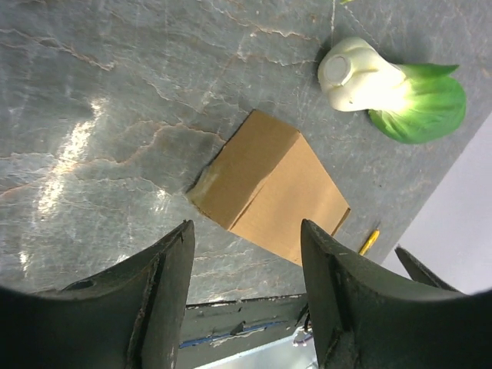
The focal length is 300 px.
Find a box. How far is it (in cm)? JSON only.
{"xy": [267, 182], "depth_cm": 22.1}
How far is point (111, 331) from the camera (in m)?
0.06
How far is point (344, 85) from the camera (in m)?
0.25
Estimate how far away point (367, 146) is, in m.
0.42
